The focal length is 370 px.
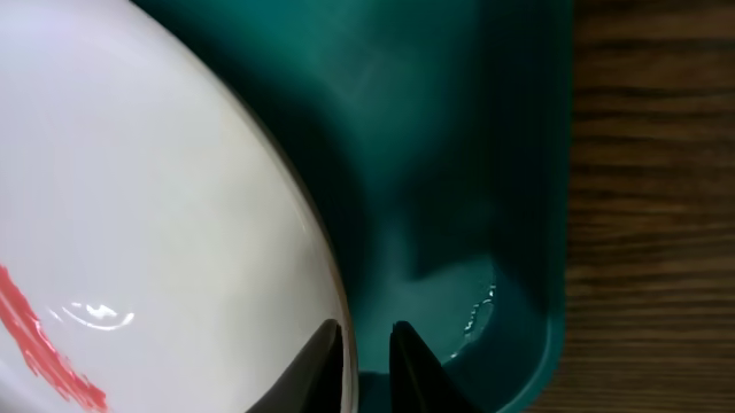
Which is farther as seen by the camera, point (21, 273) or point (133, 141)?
point (21, 273)

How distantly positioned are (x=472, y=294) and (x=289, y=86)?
7.7 cm

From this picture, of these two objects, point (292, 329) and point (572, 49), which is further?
point (292, 329)

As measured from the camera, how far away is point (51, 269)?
0.117m

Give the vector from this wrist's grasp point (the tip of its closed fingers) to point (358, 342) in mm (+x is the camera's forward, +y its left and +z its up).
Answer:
(29, 2, -11)

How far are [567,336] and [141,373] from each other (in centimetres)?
14.0

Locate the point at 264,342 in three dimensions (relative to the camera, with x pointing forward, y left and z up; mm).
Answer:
(114, 30, -42)

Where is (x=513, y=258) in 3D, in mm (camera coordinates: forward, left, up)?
(99, -40, -14)

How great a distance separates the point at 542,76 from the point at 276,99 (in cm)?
6.3

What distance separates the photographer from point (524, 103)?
84 millimetres

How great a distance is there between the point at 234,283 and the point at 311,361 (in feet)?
0.160

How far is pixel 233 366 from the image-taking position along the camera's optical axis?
4.68 inches

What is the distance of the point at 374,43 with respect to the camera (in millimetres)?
86

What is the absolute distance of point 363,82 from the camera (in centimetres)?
9.0

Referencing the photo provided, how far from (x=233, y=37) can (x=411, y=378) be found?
0.086 m

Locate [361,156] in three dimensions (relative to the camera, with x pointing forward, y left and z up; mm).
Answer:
(98, 1, 13)

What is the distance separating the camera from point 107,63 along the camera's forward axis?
0.092 meters

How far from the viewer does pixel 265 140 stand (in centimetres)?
9.5

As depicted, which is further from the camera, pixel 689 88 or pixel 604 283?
pixel 604 283

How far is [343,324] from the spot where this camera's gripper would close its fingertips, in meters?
0.012

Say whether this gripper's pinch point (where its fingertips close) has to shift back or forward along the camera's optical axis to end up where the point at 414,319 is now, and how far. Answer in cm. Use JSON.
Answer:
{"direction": "forward", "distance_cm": 2.1}

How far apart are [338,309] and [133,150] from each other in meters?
0.070

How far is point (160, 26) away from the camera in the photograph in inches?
3.49

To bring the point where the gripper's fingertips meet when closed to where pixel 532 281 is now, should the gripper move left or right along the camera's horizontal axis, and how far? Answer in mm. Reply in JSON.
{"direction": "right", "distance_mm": 44}

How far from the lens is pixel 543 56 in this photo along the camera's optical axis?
79 mm
